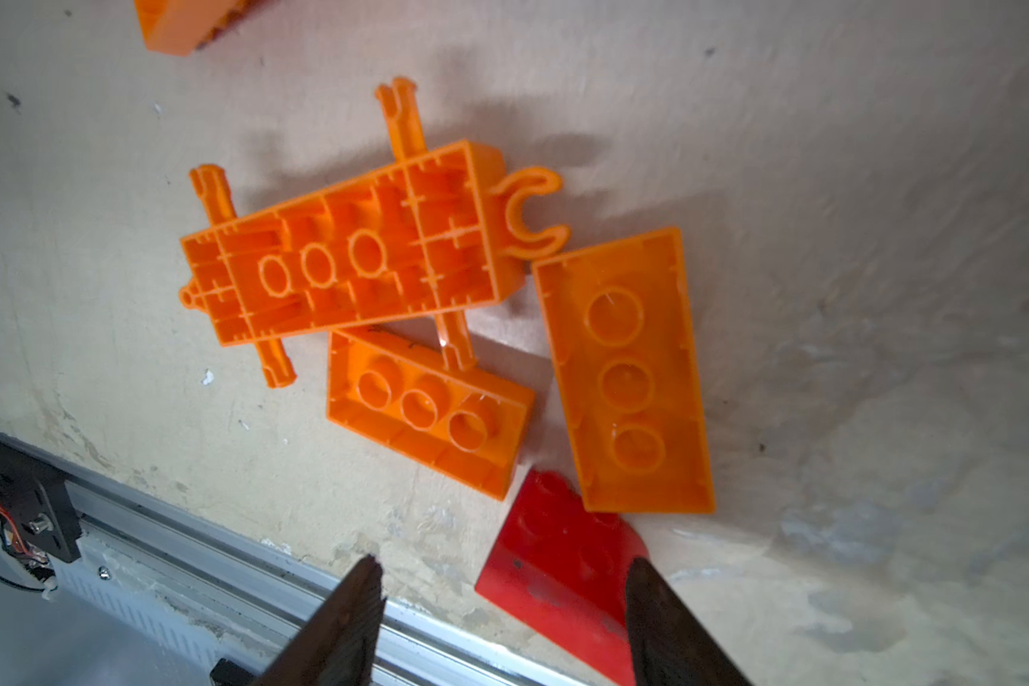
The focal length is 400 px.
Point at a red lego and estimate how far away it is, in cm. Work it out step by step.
Pixel: (552, 575)
Edge pixels: (546, 637), (622, 520)
Span in pixels = √((622 - 546)² + (637 - 520)²) = 140 px
Physical span ≈ 3.5 cm
Distance = focal length × physical span / span in pixels = 400 × 3.5 / 140 = 10.0 cm
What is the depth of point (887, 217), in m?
0.078
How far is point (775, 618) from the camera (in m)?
0.115
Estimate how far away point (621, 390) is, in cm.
9.7
